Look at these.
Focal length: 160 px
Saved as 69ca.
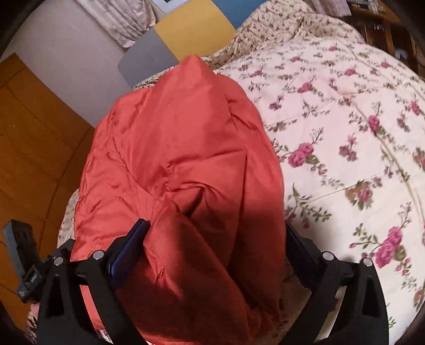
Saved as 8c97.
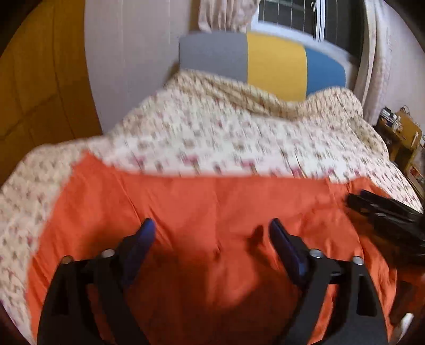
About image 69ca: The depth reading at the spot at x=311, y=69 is 18.0 cm.
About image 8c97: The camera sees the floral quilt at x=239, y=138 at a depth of 36.1 cm.
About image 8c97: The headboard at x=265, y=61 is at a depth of 69.1 cm.
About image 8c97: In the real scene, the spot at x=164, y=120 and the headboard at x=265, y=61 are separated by 66.7 cm, point to point.
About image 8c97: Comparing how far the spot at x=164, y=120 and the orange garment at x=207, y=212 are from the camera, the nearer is the orange garment at x=207, y=212.
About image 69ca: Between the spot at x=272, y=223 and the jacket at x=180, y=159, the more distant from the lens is the jacket at x=180, y=159.
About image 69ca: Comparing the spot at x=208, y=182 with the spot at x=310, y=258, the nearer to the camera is the spot at x=310, y=258.
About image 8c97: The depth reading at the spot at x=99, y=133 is 122.6 cm.
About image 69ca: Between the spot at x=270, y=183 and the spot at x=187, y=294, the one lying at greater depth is the spot at x=270, y=183.
